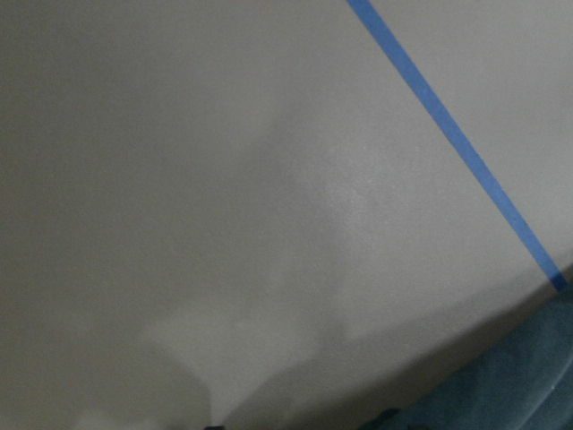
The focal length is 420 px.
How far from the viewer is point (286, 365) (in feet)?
0.561

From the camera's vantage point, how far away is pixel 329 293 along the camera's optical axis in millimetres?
180

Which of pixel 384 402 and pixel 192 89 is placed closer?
pixel 192 89

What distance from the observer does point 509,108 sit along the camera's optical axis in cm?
22.9

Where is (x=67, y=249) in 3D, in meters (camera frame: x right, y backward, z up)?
(-0.072, -0.136, -0.010)

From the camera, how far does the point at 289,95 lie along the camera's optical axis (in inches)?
6.69

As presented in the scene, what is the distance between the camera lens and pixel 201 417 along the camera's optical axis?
0.157 m

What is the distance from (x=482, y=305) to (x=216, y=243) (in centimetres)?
15.0

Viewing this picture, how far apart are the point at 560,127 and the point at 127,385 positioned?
10.50 inches

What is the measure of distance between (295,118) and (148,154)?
61mm

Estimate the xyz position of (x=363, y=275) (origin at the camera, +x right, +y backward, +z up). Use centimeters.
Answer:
(3.4, -18.7, -2.6)

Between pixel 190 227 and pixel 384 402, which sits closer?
pixel 190 227

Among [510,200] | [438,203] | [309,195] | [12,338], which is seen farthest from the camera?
[510,200]

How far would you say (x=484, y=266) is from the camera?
0.222m

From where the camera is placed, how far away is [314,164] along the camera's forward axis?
176mm

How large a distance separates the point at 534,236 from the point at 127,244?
217mm

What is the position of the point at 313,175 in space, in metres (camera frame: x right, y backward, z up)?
(0.011, -0.176, 0.018)

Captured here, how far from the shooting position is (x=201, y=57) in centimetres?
15.4

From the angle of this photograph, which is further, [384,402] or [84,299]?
[384,402]

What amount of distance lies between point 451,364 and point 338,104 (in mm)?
142

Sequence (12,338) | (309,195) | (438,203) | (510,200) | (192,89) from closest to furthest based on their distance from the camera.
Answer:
(12,338), (192,89), (309,195), (438,203), (510,200)

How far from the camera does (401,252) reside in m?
0.197
